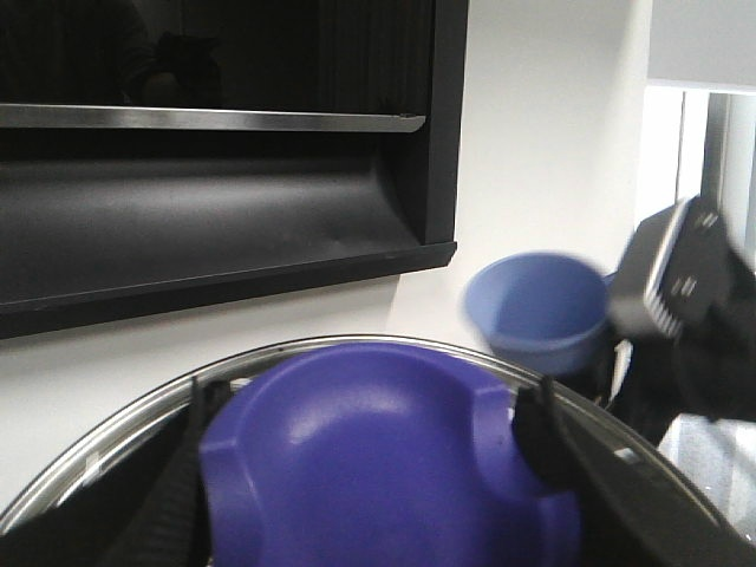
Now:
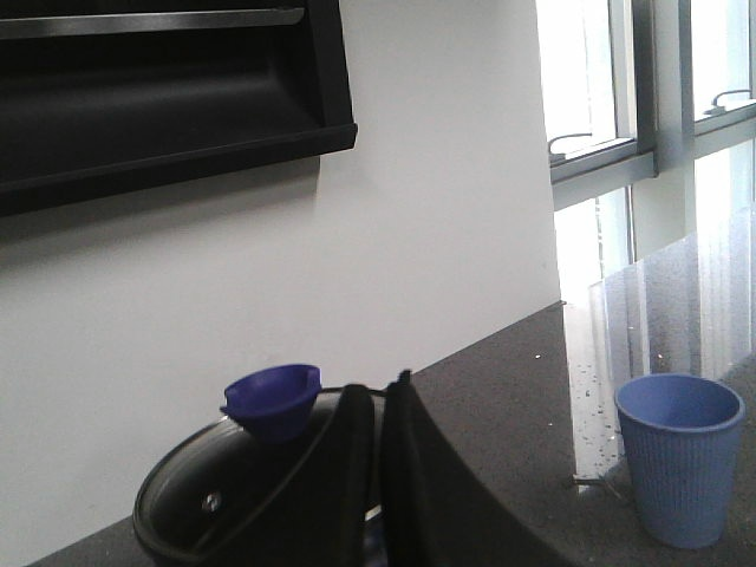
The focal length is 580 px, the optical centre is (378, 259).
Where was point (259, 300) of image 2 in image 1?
hidden
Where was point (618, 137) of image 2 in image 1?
hidden
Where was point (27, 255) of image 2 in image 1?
[76, 357]
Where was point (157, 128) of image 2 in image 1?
[248, 234]
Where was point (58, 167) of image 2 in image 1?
[135, 275]
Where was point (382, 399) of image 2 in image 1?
on the gripper
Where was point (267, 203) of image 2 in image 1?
[341, 312]
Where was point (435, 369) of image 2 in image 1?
hidden
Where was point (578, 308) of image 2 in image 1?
hidden
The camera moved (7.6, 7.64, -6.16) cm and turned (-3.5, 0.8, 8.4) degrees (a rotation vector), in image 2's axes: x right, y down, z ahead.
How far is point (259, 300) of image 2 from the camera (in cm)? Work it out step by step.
Same point in image 1: hidden, so can't triangulate
Depth by eye ≈ 59.7 cm
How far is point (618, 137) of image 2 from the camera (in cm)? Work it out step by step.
Same point in image 1: hidden, so can't triangulate
Depth by eye ≈ 165.4 cm
